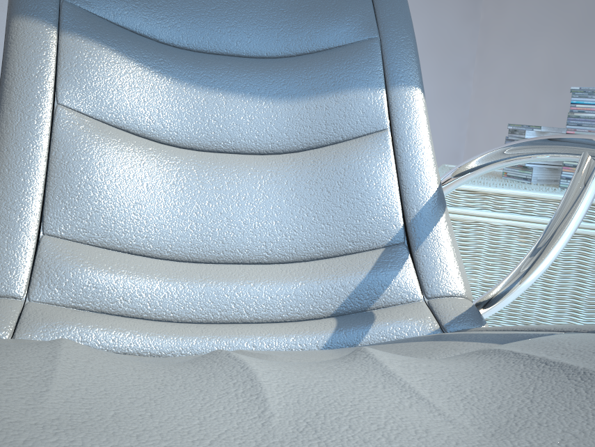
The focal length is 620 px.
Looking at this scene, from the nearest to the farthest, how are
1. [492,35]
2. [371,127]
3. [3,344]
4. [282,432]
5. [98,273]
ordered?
[282,432] → [3,344] → [98,273] → [371,127] → [492,35]

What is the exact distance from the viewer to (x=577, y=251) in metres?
1.60

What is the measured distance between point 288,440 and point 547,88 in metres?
3.22

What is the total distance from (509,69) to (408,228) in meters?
2.89

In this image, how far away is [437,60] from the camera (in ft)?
12.5

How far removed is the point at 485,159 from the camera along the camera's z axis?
92cm

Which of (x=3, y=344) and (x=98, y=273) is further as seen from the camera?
(x=98, y=273)

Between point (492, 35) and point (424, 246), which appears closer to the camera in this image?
point (424, 246)

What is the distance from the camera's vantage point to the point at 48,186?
849 mm

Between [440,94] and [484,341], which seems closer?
[484,341]

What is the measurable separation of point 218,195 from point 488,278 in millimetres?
1015

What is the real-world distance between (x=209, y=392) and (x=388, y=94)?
0.78 m

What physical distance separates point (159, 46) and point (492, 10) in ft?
10.4

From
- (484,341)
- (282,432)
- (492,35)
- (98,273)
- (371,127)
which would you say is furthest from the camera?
(492,35)

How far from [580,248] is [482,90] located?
93.9 inches

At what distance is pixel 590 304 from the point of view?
162 cm

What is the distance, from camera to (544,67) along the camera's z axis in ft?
10.4

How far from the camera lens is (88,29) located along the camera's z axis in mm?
977

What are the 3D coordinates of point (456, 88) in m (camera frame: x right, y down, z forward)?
(1.01, -0.85, 3.89)

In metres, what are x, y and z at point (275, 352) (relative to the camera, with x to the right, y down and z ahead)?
(-0.02, 0.14, 0.68)

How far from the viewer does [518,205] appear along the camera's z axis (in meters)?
1.63

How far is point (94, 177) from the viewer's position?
872 mm

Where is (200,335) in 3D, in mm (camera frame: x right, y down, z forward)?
(-124, 143, 789)
